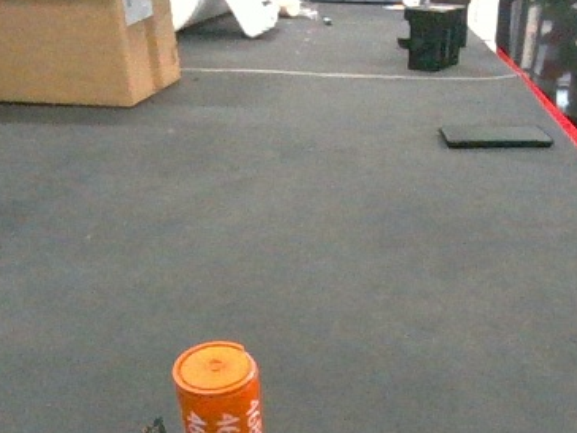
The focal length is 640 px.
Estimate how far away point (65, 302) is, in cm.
56.5
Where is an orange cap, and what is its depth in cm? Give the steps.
Position in the image: (217, 417)
Edges: (186, 425), (261, 410)
Size in the image = √((261 - 186)² + (425 - 410)²) = 76 px
Real size ≈ 4.1 cm
Distance from the camera = focal length × real size / size in the image = 640 × 4.1 / 76 = 34.5 cm
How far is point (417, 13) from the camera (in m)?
1.45
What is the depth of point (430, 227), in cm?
72.6
